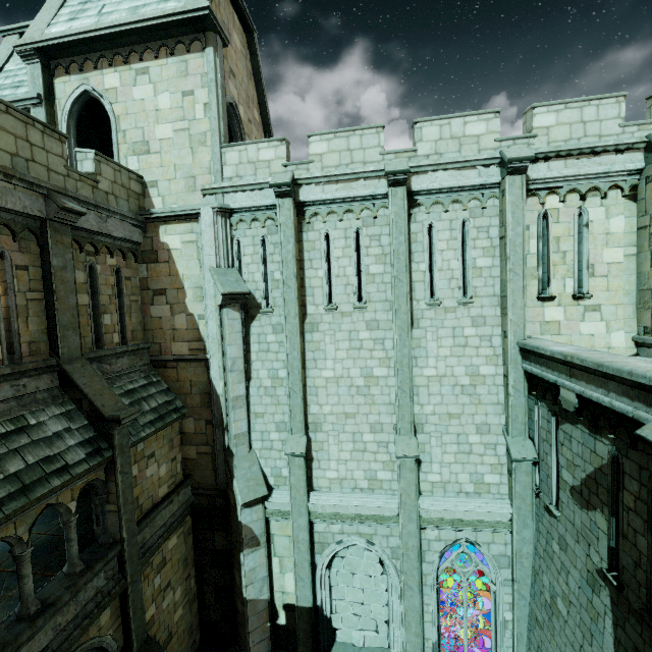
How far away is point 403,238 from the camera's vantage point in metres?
9.59

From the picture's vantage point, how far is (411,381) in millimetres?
9805

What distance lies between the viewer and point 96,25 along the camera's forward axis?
33.4 feet

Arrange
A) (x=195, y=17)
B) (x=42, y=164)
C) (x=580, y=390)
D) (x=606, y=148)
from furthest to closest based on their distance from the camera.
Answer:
(x=195, y=17), (x=606, y=148), (x=42, y=164), (x=580, y=390)

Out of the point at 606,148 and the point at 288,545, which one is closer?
the point at 606,148

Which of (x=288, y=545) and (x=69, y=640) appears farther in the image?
(x=288, y=545)

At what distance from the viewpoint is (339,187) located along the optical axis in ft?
33.1

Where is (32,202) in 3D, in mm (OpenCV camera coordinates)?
(-6691, -2818, 7422)

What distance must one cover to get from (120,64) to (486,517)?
60.8ft

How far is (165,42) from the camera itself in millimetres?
10555

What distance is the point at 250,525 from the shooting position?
10320 mm

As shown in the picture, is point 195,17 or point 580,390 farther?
point 195,17

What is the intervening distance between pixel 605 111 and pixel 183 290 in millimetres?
13503

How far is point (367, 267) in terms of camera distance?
33.9 feet

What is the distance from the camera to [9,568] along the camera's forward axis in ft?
28.6

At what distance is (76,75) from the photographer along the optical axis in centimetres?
1116

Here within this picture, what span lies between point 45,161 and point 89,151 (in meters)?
1.71

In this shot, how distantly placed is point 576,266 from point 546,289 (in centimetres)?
99

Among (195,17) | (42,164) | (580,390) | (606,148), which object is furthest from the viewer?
(195,17)

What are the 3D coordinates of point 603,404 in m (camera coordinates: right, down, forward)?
(5.09, 1.45, 5.98)

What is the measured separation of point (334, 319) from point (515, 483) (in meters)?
7.09

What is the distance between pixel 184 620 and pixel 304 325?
10342 millimetres

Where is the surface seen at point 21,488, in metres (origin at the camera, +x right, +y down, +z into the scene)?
(-5.67, 3.03, 6.08)
